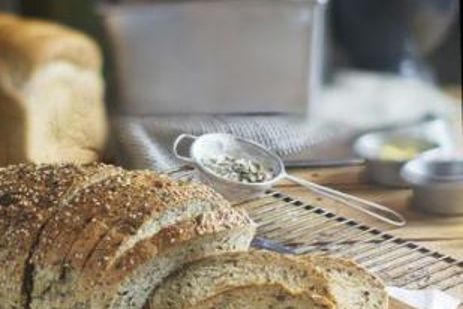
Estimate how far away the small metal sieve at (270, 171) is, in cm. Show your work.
Edge pixels: (175, 157), (398, 214)
Real size ≈ 23.3 cm
Size in pixels = √((398 - 175)² + (214 - 157)²) = 230 px
Focal length ≈ 1790 px
Depth = focal length × real size / size in pixels = 1790 × 23.3 / 230 = 181.3 cm
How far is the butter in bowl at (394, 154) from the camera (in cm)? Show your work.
Edge pixels: (354, 153), (448, 130)
Real size ≈ 10.1 cm
Size in pixels = √((448 - 354)² + (153 - 130)²) = 97 px
Depth = focal length × real size / size in pixels = 1790 × 10.1 / 97 = 186.4 cm
